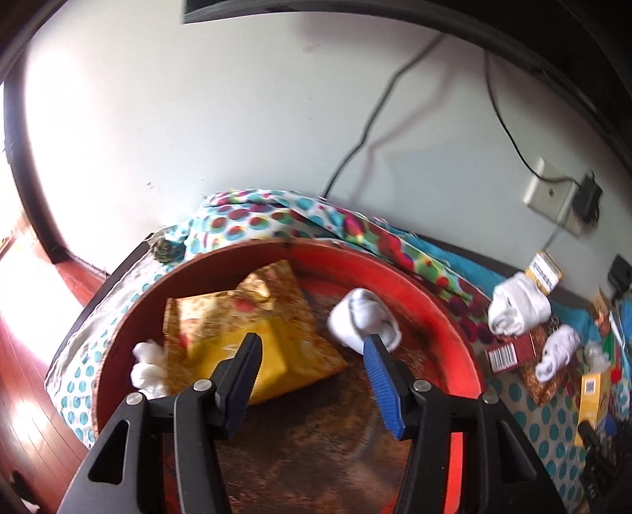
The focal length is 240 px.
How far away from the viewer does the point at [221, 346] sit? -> 16.3cm or so.
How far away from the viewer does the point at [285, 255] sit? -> 24.6cm or so.
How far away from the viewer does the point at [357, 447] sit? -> 14.4cm or so.
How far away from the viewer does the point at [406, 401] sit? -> 6.8cm or so.
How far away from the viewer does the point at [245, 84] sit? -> 25.4cm or so.
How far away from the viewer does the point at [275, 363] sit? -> 16.0cm or so.
